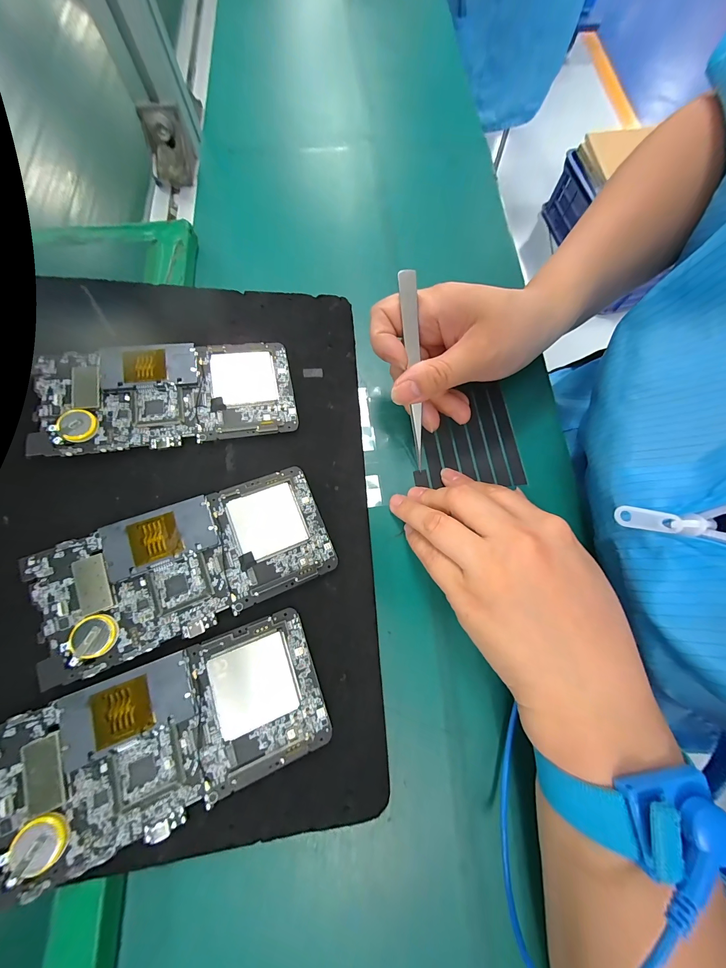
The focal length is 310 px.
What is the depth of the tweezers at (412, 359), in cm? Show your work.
Edge pixels: (406, 270), (419, 469)
True span across the view ≈ 13.2 cm
Apparent span = sqrt((419 - 406)^2 + (469 - 270)^2) = 199 px
Depth = focal length * true span / apparent span = 310 * 13.2 / 199 = 20.6 cm
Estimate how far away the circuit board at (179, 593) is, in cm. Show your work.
Edge pixels: (38, 636), (324, 526)
True span across the view ≈ 17.9 cm
Apparent span = sqrt((324 - 38)^2 + (636 - 526)^2) = 306 px
Depth = focal length * true span / apparent span = 310 * 17.9 / 306 = 18.1 cm
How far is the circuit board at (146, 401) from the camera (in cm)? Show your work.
Edge pixels: (34, 412), (293, 391)
True span across the view ≈ 17.4 cm
Apparent span = sqrt((293 - 34)^2 + (412 - 391)^2) = 260 px
Depth = focal length * true span / apparent span = 310 * 17.4 / 260 = 20.7 cm
